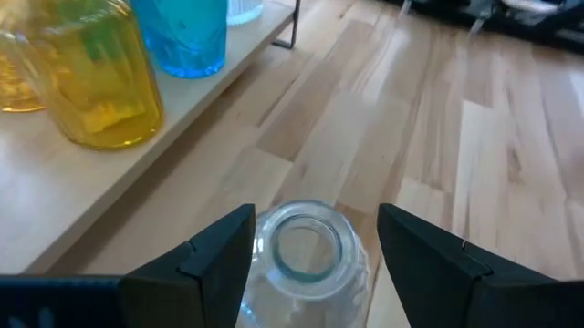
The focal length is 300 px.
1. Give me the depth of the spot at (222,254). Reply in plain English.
From where the picture was taken, the spot at (222,254) is about 0.069 metres away.
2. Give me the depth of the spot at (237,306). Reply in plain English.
From where the picture was taken, the spot at (237,306) is about 0.085 metres away.
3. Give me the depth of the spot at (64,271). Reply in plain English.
From where the picture was taken, the spot at (64,271) is about 0.177 metres away.
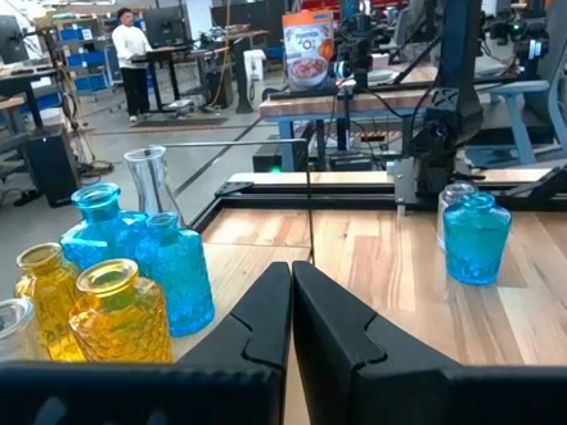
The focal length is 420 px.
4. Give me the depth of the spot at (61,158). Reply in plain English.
From where the picture was taken, the spot at (61,158) is about 3.249 metres away.
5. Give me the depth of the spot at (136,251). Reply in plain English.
From where the picture was taken, the spot at (136,251) is about 0.374 metres away.
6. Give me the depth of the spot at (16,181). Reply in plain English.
From where the picture was taken, the spot at (16,181) is about 3.756 metres away.
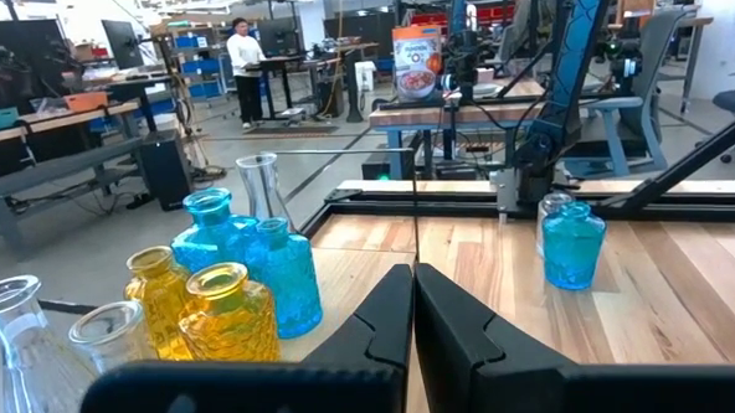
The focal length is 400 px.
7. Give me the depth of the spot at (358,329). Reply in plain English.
From where the picture was taken, the spot at (358,329) is about 0.068 metres away.
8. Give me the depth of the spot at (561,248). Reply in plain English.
From where the picture was taken, the spot at (561,248) is about 0.463 metres away.
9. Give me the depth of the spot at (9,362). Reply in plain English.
From where the picture was taken, the spot at (9,362) is about 0.241 metres away.
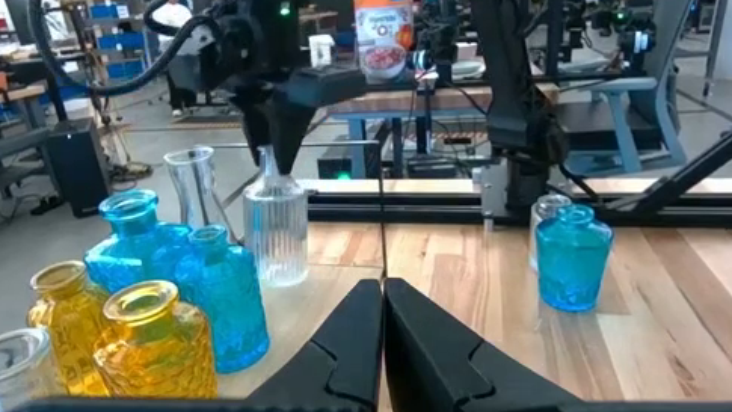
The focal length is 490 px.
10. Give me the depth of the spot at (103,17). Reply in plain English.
From where the picture was taken, the spot at (103,17) is about 4.721 metres away.
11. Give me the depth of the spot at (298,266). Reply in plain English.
From where the picture was taken, the spot at (298,266) is about 0.492 metres away.
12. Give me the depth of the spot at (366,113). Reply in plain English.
From where the picture was taken, the spot at (366,113) is about 1.800 metres away.
